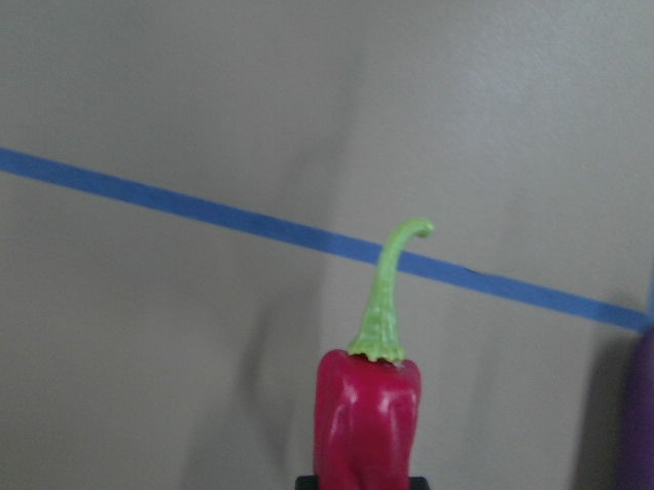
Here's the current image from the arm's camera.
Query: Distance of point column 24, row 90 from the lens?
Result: 22.0 cm
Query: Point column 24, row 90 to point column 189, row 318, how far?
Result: 13.0 cm
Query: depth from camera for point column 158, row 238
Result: 22.3 cm
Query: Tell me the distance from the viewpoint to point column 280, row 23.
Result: 23.1 cm
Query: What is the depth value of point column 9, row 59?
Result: 22.0 cm
